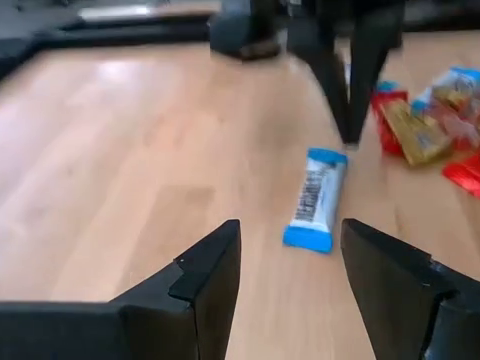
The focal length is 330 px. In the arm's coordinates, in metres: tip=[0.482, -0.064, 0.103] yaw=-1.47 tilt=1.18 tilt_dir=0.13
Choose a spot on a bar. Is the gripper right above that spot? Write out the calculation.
Bar: at (316, 198)
Spot straight below the gripper: (292, 352)
Gap right in the picture ≈ 0.024 m
Gap up in the picture ≈ 0.098 m
Picture right, in the arm's axes = (cos(yaw), sin(yaw)) = (cos(-1.47), sin(-1.47)) = (0.101, -0.995)
Picture up, in the arm's axes = (-sin(yaw), cos(yaw)) = (0.995, 0.101)
Move = gap right · picture right + gap up · picture up = 0.024 · (0.101, -0.995) + 0.098 · (0.995, 0.101) = (0.100, -0.014) m
New position = tip + move = (0.482, -0.064) + (0.100, -0.014) = (0.582, -0.078) m
Length of the move = √(0.100² + (-0.014)²) = 0.101 m
Lined up (within 0.02 m)? 0.101 ≥ 0.02, so no
